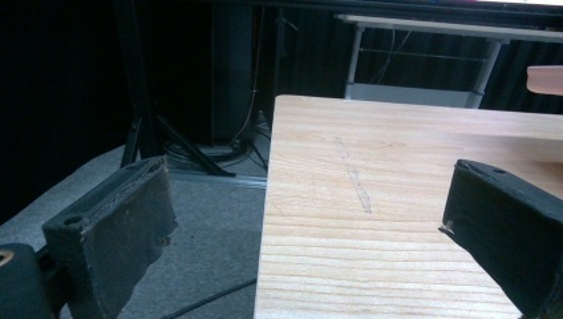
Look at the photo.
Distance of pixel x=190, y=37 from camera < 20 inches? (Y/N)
N
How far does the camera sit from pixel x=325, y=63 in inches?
46.5 inches, roughly.
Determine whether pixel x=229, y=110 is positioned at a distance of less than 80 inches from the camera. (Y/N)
Y
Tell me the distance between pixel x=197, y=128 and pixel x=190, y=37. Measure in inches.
About 14.7 inches apart.
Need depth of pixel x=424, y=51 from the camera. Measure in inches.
Somewhere near 45.4 inches.
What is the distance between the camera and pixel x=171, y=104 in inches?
Roughly 48.0 inches.
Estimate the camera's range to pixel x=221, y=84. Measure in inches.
Pixel x=221, y=84 sits about 46.5 inches away.
